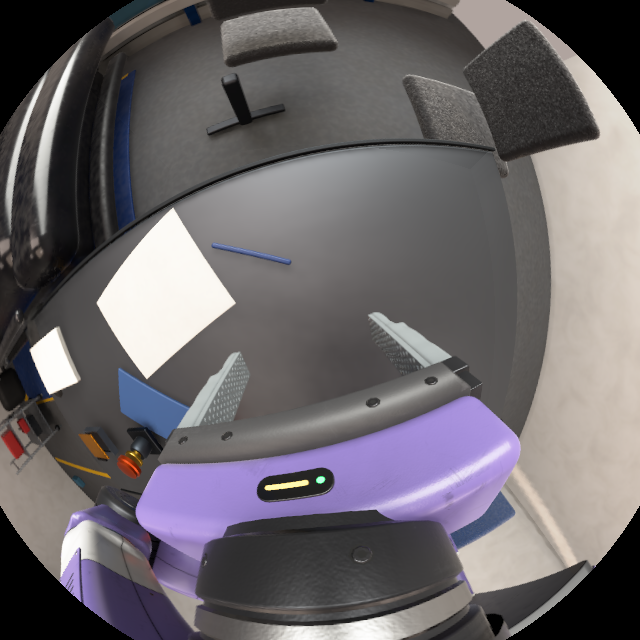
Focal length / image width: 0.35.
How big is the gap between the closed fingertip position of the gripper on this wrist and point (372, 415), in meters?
0.127

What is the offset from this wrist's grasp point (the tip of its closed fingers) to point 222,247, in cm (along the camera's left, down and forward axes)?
(19.4, -17.5, 23.7)

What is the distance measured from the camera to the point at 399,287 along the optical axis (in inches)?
19.27

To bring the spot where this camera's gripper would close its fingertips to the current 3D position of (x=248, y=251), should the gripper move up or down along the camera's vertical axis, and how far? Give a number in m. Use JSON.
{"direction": "up", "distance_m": 0.164}

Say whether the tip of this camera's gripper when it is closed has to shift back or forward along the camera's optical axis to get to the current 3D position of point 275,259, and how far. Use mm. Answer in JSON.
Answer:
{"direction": "forward", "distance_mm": 256}

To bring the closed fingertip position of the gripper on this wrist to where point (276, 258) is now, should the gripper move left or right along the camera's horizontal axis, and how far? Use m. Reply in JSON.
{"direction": "left", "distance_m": 0.078}

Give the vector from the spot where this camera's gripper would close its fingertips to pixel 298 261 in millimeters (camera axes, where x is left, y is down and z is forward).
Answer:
(34, -145, 271)

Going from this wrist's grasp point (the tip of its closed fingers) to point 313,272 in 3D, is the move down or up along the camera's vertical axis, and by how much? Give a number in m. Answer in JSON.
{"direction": "up", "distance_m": 0.123}

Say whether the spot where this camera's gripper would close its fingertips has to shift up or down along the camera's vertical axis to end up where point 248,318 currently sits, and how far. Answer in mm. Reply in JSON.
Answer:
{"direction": "up", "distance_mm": 26}

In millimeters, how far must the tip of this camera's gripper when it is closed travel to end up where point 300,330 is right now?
314

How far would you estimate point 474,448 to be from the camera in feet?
0.117

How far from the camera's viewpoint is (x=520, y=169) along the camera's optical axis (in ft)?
3.490

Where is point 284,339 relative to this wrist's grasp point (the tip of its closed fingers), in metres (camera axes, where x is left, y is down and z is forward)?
(0.069, 0.022, 0.315)

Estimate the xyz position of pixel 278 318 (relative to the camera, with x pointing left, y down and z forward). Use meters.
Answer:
(0.091, -0.003, 0.484)

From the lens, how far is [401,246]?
0.464m

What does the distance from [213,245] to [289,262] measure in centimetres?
17.0

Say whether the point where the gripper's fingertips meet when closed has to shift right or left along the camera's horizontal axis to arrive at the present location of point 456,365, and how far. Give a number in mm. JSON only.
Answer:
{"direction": "right", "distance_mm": 69}

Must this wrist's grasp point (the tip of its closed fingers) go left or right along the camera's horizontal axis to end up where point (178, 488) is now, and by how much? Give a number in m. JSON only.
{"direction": "left", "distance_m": 0.030}
